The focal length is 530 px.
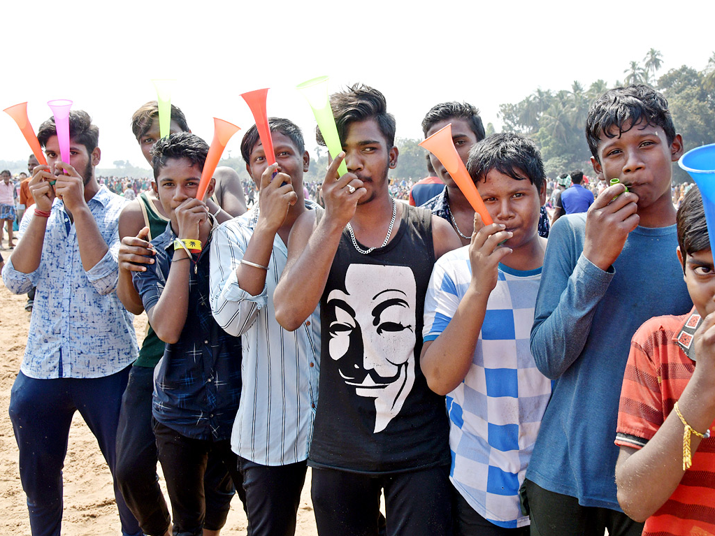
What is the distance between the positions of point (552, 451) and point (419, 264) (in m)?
0.83

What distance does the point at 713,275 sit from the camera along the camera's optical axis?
117 centimetres

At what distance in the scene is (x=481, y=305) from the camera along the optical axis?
173 cm

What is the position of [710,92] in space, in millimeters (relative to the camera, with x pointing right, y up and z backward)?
(43968, 21851, -64826)

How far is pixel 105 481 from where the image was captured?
13.6 ft

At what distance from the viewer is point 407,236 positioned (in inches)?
84.5

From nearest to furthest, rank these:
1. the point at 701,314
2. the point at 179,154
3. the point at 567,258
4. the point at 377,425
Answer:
the point at 701,314 → the point at 567,258 → the point at 377,425 → the point at 179,154

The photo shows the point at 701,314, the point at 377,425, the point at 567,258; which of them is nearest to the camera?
the point at 701,314

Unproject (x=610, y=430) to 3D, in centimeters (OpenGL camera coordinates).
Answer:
(74, -48, -154)

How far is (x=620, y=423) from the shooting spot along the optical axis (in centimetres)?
133

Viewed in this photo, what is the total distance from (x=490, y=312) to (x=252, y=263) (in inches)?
37.8

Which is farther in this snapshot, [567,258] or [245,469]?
[245,469]

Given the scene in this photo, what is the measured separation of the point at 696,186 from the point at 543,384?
35.2 inches

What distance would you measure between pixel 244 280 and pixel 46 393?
150cm

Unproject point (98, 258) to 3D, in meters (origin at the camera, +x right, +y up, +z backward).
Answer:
(-1.34, 0.05, -2.83)

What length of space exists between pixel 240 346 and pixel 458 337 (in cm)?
123

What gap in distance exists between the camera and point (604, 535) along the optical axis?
1.69m

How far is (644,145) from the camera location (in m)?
1.60

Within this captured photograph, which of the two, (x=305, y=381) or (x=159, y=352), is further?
(x=159, y=352)

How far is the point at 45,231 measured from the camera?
9.65 feet

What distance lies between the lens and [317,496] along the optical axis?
2.02 metres

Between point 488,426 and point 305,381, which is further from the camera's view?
point 305,381

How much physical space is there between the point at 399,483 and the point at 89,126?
2.59 m
